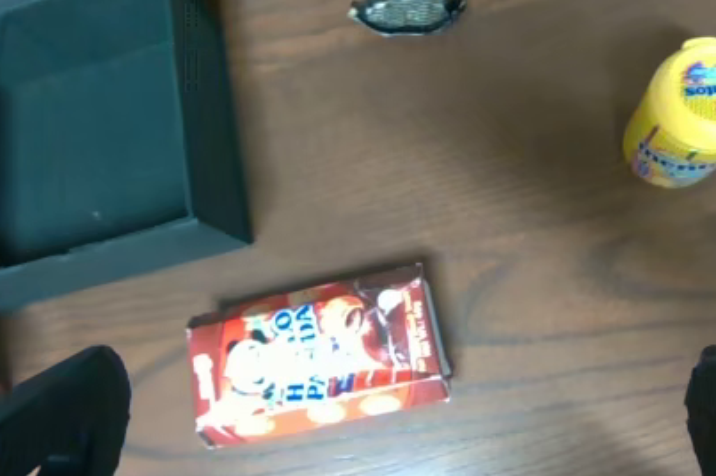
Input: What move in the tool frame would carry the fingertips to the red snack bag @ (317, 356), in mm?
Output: Left 50 mm, down 149 mm and forward 177 mm
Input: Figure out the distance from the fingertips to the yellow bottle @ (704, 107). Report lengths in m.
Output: About 0.247 m
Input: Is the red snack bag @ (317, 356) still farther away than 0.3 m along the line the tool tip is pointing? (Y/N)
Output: N
